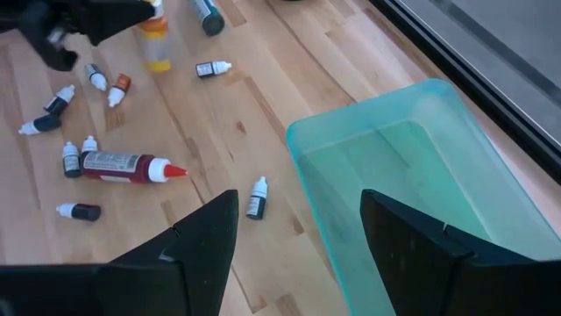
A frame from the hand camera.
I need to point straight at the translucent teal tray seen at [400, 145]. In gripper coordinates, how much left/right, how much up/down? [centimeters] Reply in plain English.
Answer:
In the gripper's own frame, pointing the fingers straight at the translucent teal tray seen at [400, 145] calls for a shift of 13.7 cm right and 5.3 cm down.
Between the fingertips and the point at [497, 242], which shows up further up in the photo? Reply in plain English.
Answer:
In the photo, the fingertips appear further up.
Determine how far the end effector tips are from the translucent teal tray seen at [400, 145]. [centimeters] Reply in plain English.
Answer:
From the fingertips, the distance to the translucent teal tray seen at [400, 145] comes to 28.0 cm.
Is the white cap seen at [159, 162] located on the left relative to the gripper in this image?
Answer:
Yes.
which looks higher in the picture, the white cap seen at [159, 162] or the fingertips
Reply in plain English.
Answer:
In the picture, the white cap seen at [159, 162] appears higher than the fingertips.
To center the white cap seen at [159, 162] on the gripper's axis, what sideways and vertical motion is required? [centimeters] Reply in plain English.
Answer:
In the gripper's own frame, pointing the fingers straight at the white cap seen at [159, 162] calls for a shift of 15.1 cm left and 6.5 cm down.
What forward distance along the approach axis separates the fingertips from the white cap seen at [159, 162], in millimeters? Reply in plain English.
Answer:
The along-axis distance from the fingertips to the white cap seen at [159, 162] works out to 209 mm.
